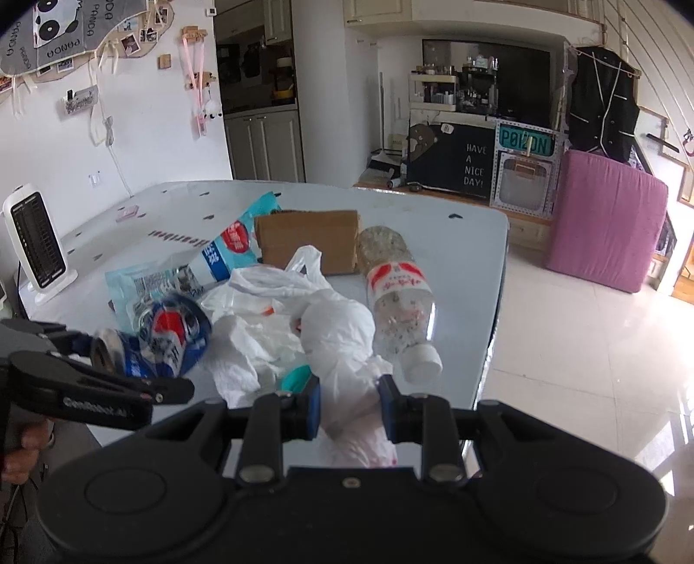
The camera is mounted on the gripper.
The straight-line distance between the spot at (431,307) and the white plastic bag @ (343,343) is 15.9 centimeters.
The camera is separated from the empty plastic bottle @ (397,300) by 28.5 centimeters.
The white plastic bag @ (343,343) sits 14.3 centimeters from the camera.
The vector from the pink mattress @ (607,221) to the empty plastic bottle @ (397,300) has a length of 188.7 centimeters.
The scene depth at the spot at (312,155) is 235.1 centimeters.
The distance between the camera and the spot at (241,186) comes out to 82.9 centimeters.
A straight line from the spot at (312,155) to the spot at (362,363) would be 253.4 centimeters long.
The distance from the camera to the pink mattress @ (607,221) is 141.2 centimeters.
